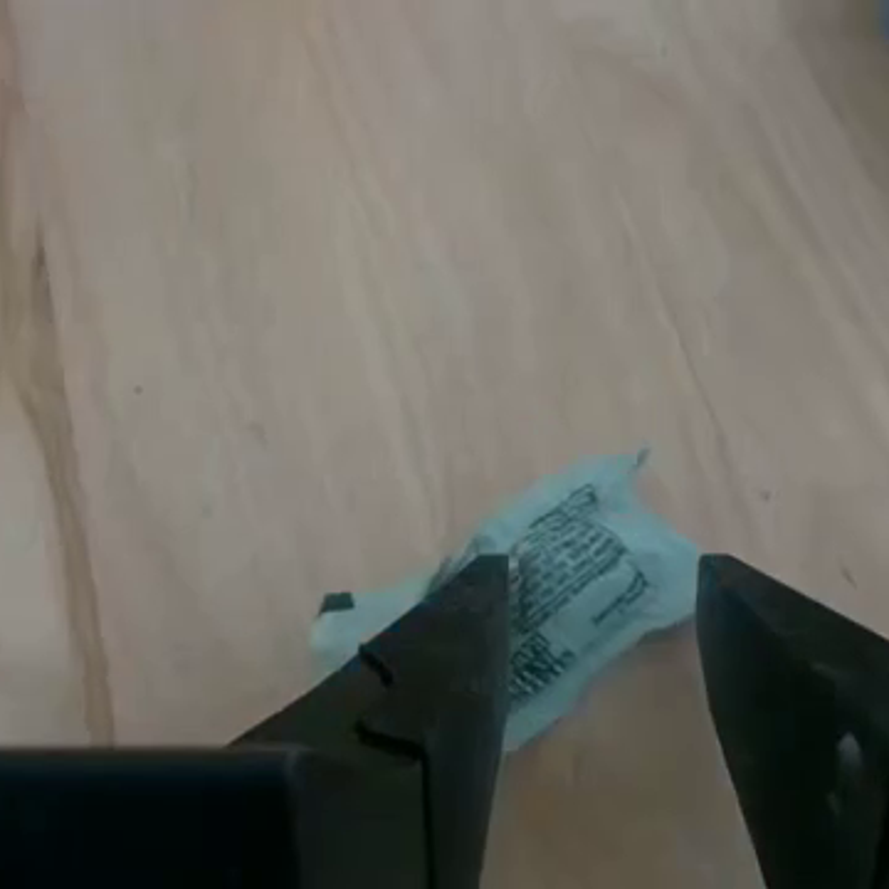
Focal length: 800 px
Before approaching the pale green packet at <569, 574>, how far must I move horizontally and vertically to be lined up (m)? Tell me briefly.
Move the gripper 0.004 m left and 0.001 m up.
